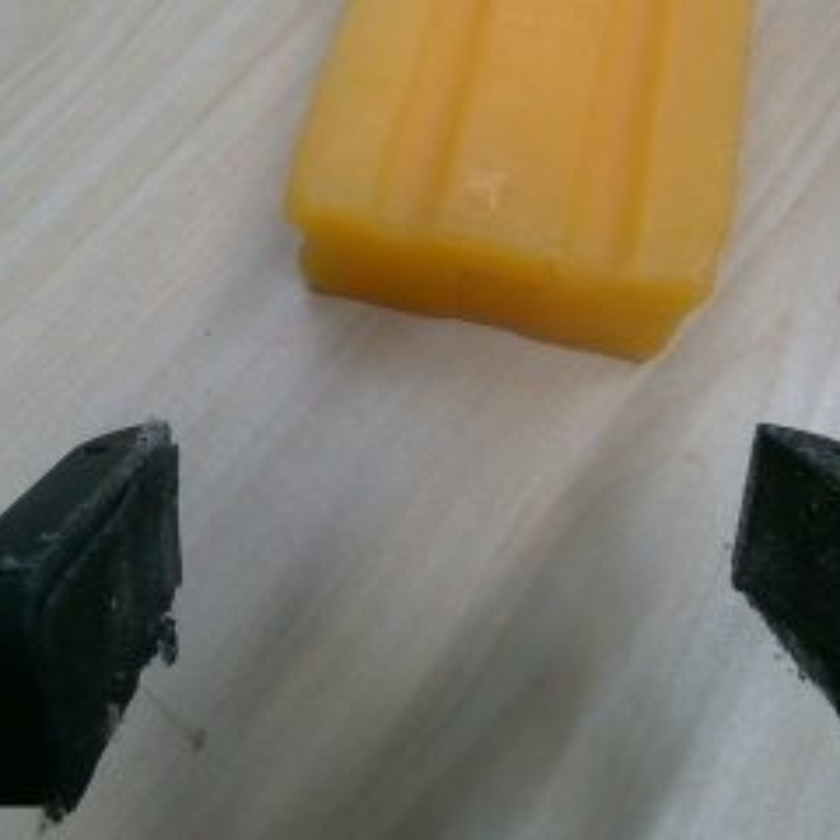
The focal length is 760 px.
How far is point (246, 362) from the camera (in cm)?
14.6
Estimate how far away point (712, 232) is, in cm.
11.9
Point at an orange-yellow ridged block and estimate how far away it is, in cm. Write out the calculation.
Position in the image: (512, 183)
Edge pixels: (301, 136), (732, 184)
Span in pixels = √((732 − 301)² + (184 − 136)²) = 434 px
Physical span ≈ 7.0 cm
Depth = focal length × physical span ÷ span in pixels = 760 × 7.0 ÷ 434 = 12.3 cm
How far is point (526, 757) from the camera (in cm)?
12.5
